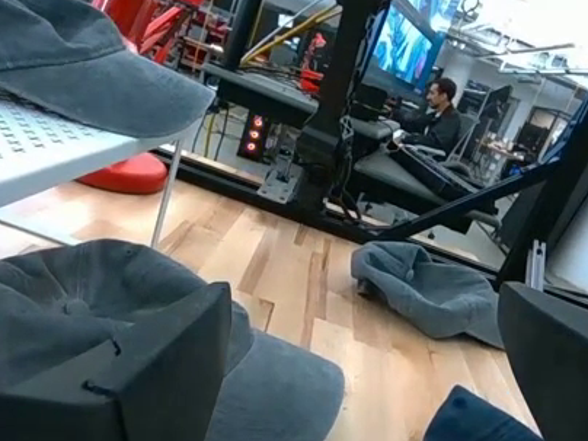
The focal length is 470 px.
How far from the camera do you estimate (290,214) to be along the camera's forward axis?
765mm

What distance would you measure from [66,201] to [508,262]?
65.6cm

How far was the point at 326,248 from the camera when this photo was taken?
2.275 feet

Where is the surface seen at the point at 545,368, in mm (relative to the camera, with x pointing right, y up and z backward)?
(47, -28, -85)

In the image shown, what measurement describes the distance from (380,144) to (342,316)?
0.760m

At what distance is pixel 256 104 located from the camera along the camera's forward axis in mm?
1044

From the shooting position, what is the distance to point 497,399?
47.0 centimetres

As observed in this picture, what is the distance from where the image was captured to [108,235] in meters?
0.512

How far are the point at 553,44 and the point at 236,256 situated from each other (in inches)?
162.91

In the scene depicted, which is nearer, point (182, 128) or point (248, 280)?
point (182, 128)

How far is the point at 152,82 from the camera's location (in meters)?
0.345

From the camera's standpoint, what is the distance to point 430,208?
3.289 ft

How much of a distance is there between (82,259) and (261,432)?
0.671ft

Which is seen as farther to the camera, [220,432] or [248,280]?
[248,280]

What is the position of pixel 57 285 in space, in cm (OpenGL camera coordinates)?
(-17.6, -4.9, -36.3)

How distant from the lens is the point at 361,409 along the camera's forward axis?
0.396 metres

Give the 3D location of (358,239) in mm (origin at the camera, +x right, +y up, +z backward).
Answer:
(106, -31, -761)

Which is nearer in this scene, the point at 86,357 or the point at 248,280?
the point at 86,357

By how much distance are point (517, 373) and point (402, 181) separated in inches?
37.94

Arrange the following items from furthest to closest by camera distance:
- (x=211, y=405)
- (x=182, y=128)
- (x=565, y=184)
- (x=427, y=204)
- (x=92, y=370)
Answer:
(x=427, y=204)
(x=565, y=184)
(x=182, y=128)
(x=211, y=405)
(x=92, y=370)

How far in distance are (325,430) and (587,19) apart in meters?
4.382

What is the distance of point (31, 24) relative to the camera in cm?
30.1

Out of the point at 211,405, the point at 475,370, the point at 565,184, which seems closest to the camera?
the point at 211,405
